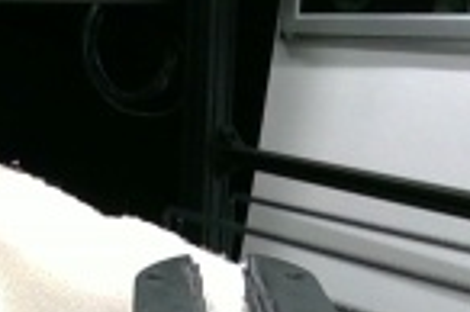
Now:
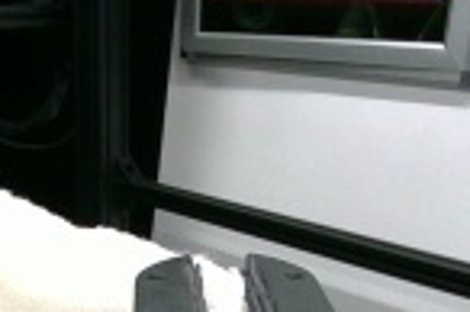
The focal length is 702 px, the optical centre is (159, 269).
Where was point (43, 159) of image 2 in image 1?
[150, 129]
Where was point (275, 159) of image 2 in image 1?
[368, 131]
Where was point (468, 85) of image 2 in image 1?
out of view
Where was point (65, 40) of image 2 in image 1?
[178, 17]
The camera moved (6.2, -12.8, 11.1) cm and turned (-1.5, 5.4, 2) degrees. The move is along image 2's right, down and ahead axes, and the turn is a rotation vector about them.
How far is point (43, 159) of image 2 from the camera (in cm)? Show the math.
Match in image 1: (150, 129)
Lens distortion: small
With the camera's turn undone = (150, 129) rotated by (1.5, -5.4, -2) degrees = (78, 110)
Shift in y = 110 − 159 = -49 px
Pixels from centre = 110 − 269 = -159 px
Depth = (focal length × move down − pixels from centre × move ahead) / shift = (702 × (-12.8) − (-159) × 11.1) / (-49) = (-8985.6 − (-1764.9)) / (-49) = -7220.7 / (-49) = 147.4 cm
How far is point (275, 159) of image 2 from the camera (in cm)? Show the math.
Match in image 1: (368, 131)
Lens distortion: small
With the camera's turn undone = (368, 131) rotated by (1.5, -5.4, -2) degrees = (294, 109)
Shift in y = 109 − 159 = -50 px
Pixels from centre = 109 − 269 = -160 px
Depth = (focal length × move down − pixels from centre × move ahead) / shift = (702 × (-12.8) − (-160) × 11.1) / (-50) = (-8985.6 − (-1776)) / (-50) = -7209.6 / (-50) = 144.2 cm
